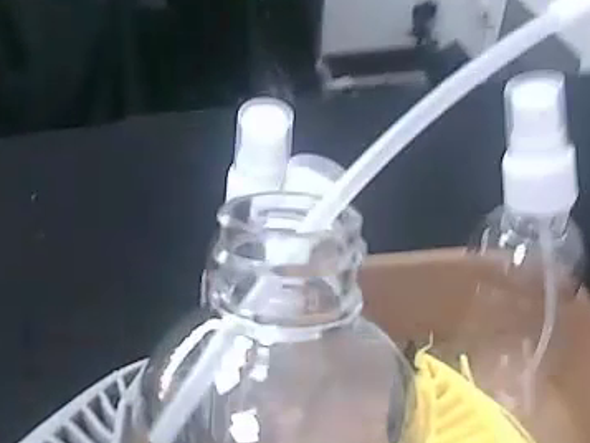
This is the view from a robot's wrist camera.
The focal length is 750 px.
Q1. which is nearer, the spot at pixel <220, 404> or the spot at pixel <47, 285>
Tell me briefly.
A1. the spot at pixel <220, 404>

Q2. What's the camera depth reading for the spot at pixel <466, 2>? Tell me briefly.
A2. Approximately 172.6 cm.

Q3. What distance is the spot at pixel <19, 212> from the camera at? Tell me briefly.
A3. That's 44.6 cm.

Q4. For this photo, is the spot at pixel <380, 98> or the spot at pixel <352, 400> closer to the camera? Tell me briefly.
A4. The spot at pixel <352, 400> is nearer.

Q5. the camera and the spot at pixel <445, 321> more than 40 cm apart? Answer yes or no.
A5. no

